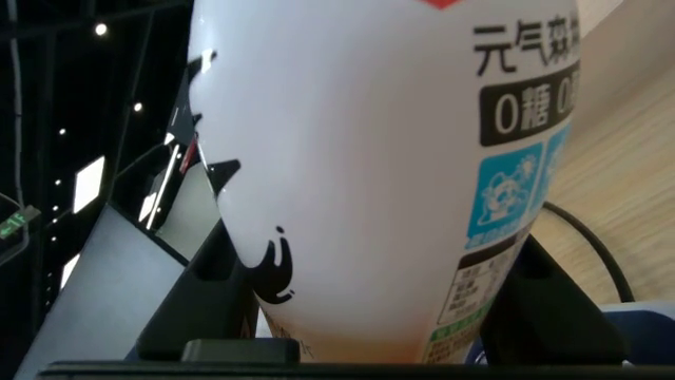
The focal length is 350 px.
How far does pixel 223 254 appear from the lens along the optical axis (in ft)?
0.298

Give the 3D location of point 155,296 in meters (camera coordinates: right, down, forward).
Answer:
(-0.306, 0.179, 0.583)

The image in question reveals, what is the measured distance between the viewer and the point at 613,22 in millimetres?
318

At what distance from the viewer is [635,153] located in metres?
0.225

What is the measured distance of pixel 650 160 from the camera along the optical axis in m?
0.212

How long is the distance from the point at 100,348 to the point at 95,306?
0.085 m

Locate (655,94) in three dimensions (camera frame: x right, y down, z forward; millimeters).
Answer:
(219, -66, 238)

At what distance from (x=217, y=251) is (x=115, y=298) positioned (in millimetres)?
630

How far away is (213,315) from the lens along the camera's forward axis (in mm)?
73

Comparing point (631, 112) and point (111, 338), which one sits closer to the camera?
point (631, 112)

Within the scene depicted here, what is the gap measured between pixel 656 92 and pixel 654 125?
3.2cm

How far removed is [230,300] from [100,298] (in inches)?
25.97

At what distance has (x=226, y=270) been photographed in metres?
0.088

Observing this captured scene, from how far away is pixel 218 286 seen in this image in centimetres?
8.0

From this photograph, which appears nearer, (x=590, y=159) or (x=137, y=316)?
(x=590, y=159)

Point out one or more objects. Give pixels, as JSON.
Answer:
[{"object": "label", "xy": [359, 158]}]

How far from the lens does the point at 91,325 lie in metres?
0.606
